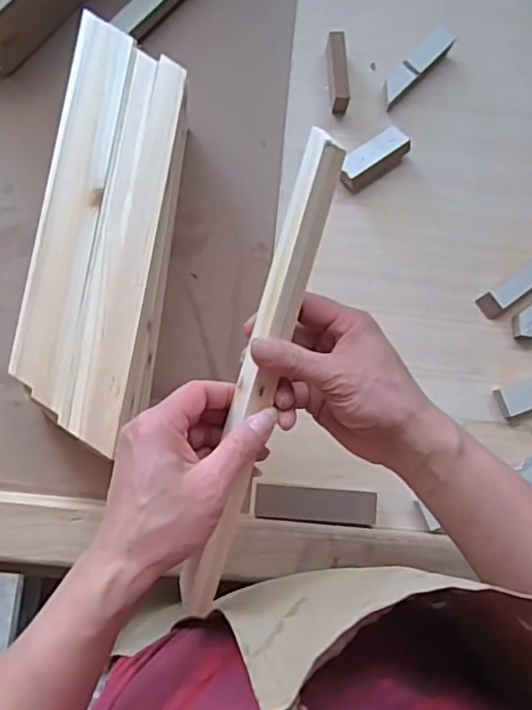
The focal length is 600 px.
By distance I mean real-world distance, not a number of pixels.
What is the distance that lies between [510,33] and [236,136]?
0.324 metres

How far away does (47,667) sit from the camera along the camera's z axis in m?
0.342

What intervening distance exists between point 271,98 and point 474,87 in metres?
0.218

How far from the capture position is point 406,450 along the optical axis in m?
0.408

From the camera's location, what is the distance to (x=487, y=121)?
63.0cm

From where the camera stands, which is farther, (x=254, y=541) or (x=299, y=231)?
(x=254, y=541)

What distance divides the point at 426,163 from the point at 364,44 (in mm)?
146

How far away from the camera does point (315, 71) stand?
62.6cm

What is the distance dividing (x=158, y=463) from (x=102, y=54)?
0.389 meters

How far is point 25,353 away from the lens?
504 mm

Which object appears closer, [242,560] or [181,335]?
[242,560]

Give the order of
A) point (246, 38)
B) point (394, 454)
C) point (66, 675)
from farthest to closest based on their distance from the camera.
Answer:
point (246, 38)
point (394, 454)
point (66, 675)

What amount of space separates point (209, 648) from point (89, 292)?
11.46 inches

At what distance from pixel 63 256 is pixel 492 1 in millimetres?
538

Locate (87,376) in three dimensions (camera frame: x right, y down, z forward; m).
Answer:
(-0.147, 0.018, 0.497)

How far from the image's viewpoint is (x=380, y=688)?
30.6 centimetres

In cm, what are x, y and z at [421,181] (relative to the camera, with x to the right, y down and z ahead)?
(16.1, -17.9, 61.2)

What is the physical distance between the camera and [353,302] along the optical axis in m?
0.601

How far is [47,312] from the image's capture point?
1.666 ft

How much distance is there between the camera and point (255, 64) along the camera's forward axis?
0.647 meters

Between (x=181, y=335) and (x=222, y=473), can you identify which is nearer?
(x=222, y=473)

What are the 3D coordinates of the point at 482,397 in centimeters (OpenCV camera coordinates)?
(21.2, 4.2, 58.5)

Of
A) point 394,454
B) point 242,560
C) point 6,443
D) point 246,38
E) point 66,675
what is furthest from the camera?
point 246,38
